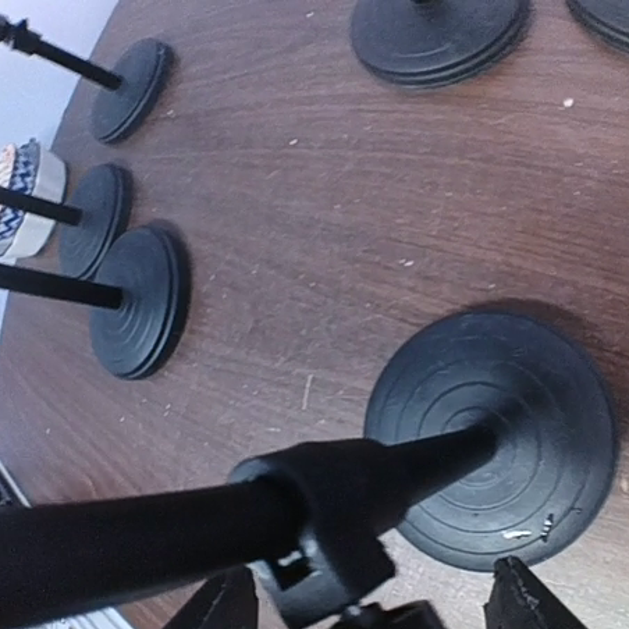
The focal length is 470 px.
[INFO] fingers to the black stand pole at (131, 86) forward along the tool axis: 14 inches
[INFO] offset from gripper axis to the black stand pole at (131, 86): 8 inches left; 6 inches up
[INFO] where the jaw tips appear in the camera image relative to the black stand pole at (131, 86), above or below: below
